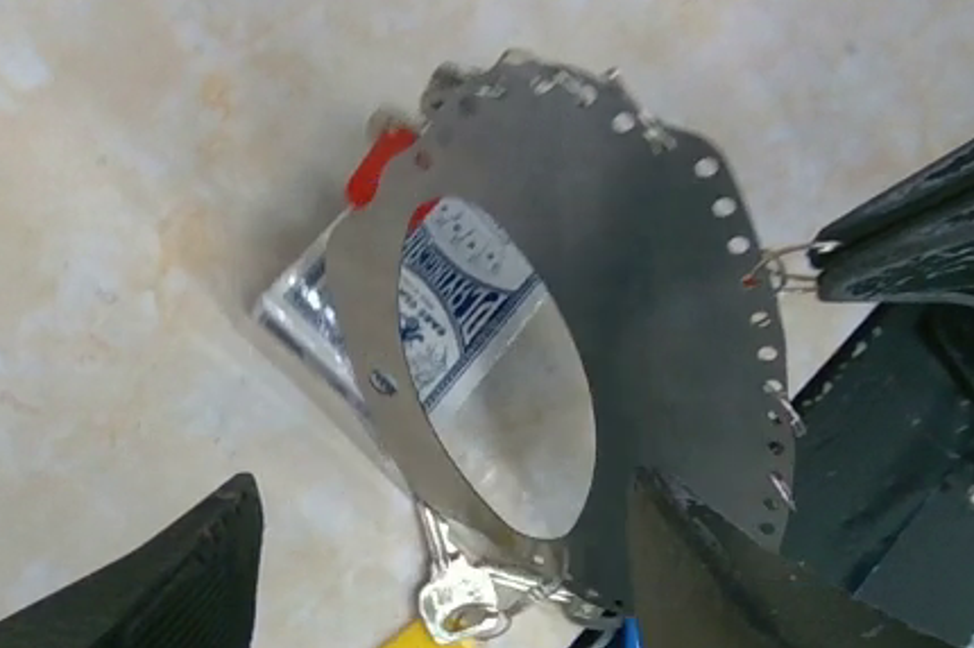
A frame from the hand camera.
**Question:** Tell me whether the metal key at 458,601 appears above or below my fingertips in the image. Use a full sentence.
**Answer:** In the image, the metal key at 458,601 is below the fingertips.

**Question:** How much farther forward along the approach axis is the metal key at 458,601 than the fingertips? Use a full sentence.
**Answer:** Moving straight along its axis, the tool tip reaches the level of the metal key at 458,601 after 6.0 cm.

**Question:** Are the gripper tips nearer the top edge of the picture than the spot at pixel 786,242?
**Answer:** No.

